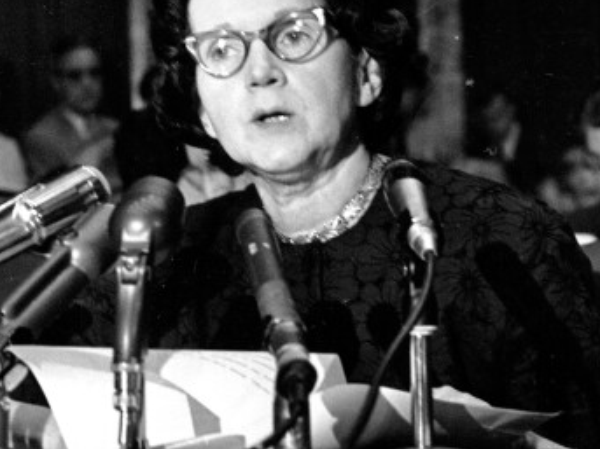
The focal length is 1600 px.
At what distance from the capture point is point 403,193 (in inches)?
45.8

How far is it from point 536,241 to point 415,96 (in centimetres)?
251

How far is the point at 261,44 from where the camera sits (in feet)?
5.82

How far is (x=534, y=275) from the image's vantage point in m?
1.89

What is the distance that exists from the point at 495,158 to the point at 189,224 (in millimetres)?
2531

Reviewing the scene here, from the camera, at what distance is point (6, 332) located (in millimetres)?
1049

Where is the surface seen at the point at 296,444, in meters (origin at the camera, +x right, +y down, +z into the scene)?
(0.00, 0.15, 1.07)

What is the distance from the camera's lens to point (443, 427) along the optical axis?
1.25 metres

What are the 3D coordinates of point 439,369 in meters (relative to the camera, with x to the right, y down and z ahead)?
(0.16, 0.17, 1.86)

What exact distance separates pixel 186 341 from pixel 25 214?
2.63ft

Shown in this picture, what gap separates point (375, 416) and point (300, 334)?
0.20 meters

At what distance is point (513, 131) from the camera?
177 inches

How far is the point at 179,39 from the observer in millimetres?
1917

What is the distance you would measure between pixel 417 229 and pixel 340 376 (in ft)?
0.47

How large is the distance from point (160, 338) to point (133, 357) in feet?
3.01

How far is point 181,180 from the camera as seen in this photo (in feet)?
10.1

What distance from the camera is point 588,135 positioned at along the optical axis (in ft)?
14.1

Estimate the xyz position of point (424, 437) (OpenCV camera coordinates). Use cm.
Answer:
(9, 16, 120)
